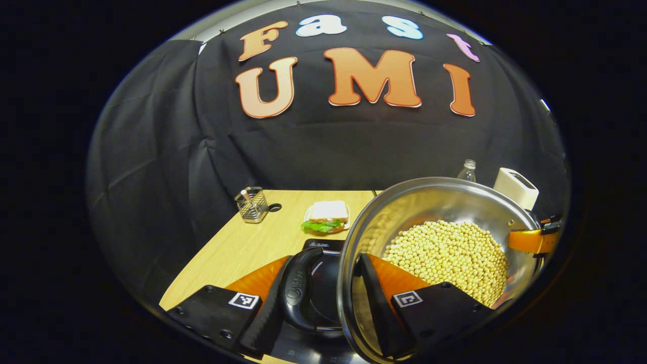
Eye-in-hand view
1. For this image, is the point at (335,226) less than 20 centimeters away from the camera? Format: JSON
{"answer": false}
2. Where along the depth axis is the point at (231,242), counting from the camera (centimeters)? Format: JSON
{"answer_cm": 41.6}
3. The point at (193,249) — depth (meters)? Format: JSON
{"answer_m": 0.538}
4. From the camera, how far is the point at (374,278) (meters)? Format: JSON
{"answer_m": 0.091}
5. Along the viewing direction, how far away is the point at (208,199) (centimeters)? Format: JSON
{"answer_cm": 65.8}
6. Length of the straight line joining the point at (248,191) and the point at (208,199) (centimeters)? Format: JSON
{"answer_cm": 31.8}
